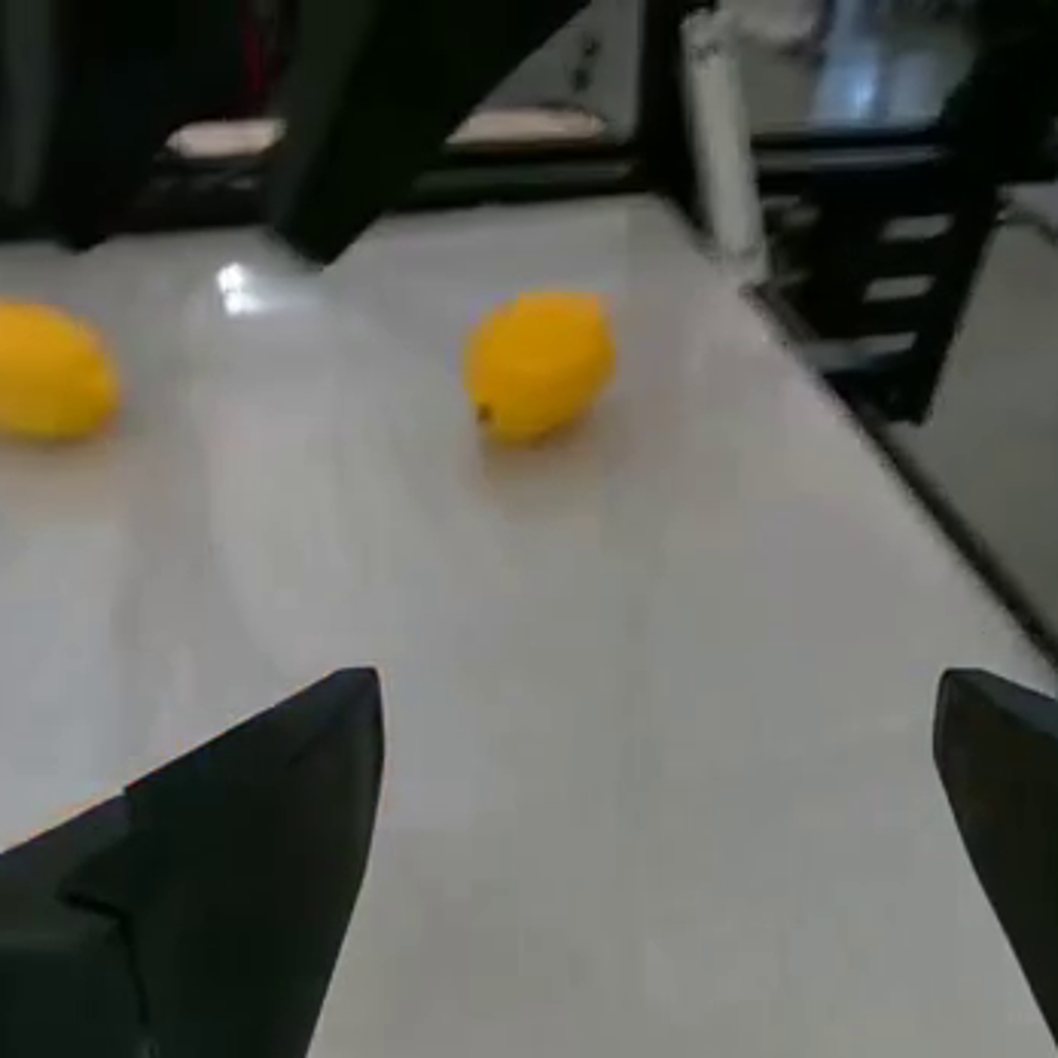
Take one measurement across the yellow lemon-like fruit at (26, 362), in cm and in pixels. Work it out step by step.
True span ≈ 5.1 cm
Opposite edges: (12, 435), (38, 306)
Span in the image = √((38 − 12)² + (435 − 306)²) = 132 px
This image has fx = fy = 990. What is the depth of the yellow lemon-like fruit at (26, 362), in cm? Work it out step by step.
Depth = focal length × true span / span in the image = 990 × 5.1 / 132 = 38.2 cm
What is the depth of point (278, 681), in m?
0.302
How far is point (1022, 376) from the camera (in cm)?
209.6
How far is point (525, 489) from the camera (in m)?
0.377
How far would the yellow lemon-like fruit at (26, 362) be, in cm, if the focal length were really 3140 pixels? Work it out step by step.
Depth = focal length × true span / span in the image = 3140 × 5.1 / 132 = 121.3 cm
